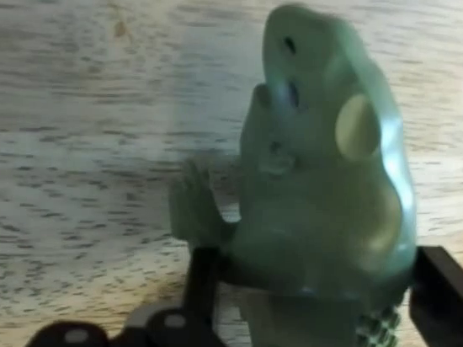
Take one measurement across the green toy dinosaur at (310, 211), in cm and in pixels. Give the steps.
Actual span ≈ 6.5 cm
Endpoints: (169, 211), (415, 211)
Span in pixels = 415 - 169 = 246 px
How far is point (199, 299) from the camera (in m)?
0.134
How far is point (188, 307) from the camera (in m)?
0.129
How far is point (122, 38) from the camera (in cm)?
16.7
